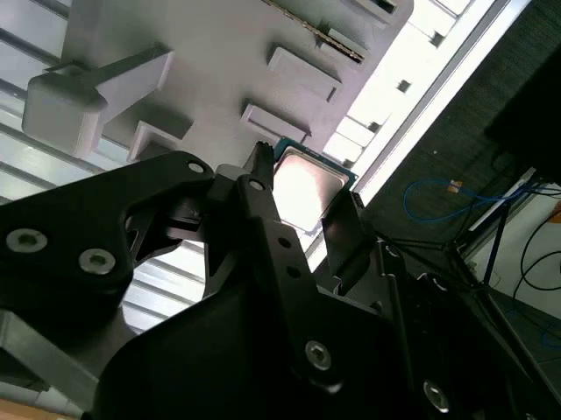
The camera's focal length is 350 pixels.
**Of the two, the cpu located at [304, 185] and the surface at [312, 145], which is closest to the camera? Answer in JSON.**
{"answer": "cpu located at [304, 185]"}

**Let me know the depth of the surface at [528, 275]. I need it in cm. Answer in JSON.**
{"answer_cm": 133.5}

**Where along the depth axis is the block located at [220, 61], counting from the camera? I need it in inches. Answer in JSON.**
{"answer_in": 10.5}

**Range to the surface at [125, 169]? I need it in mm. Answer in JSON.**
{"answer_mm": 93}

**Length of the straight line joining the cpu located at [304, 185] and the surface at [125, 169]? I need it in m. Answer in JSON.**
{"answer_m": 0.077}

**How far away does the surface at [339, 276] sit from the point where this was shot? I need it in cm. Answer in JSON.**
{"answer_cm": 13.2}

